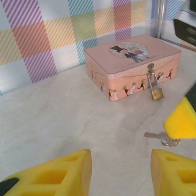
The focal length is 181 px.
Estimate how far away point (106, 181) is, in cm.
31.0
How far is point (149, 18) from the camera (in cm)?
80.6
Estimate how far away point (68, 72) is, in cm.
60.6
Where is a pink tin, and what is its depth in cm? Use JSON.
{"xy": [131, 63], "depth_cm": 47.1}
